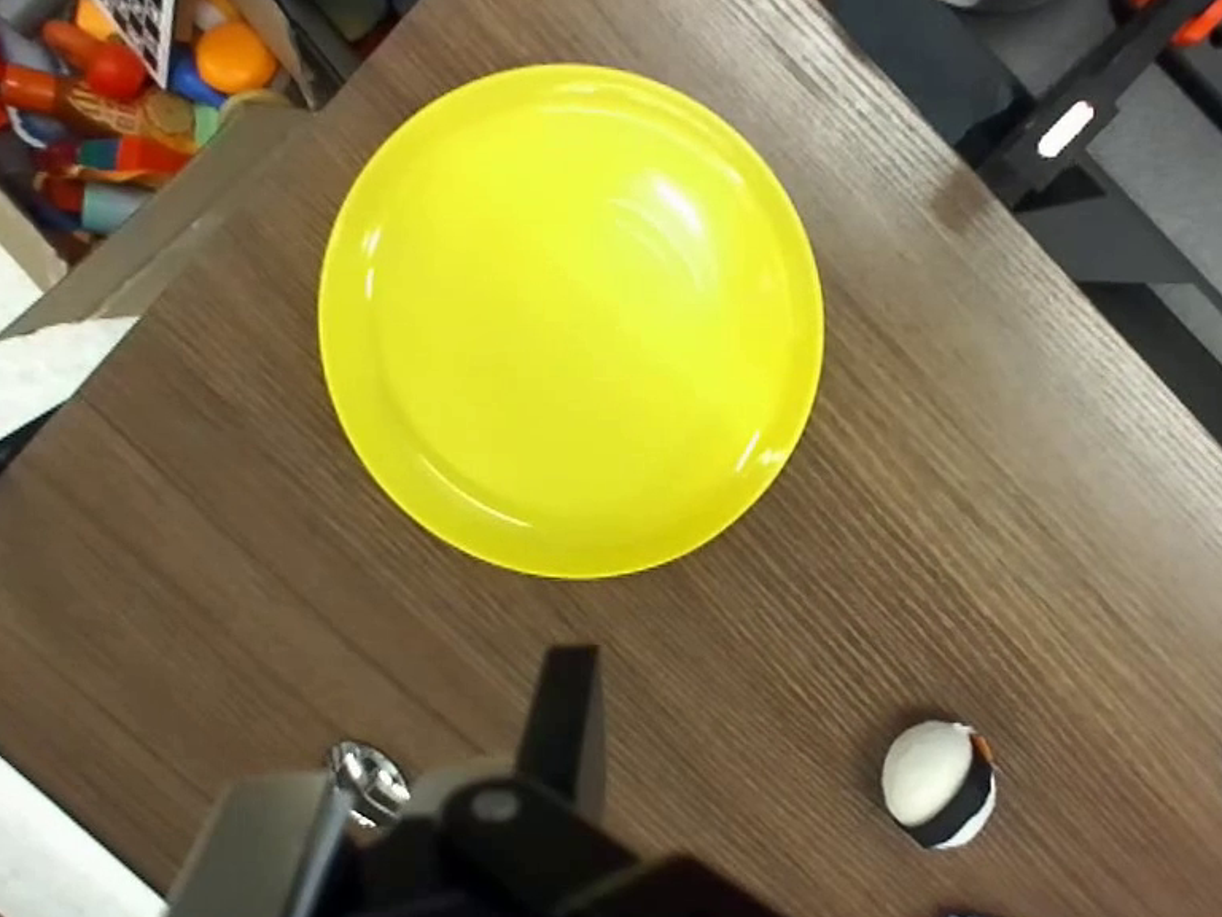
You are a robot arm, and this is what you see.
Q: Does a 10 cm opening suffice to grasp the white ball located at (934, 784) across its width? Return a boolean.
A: True
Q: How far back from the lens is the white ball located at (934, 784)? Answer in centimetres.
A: I'd estimate 45 cm.
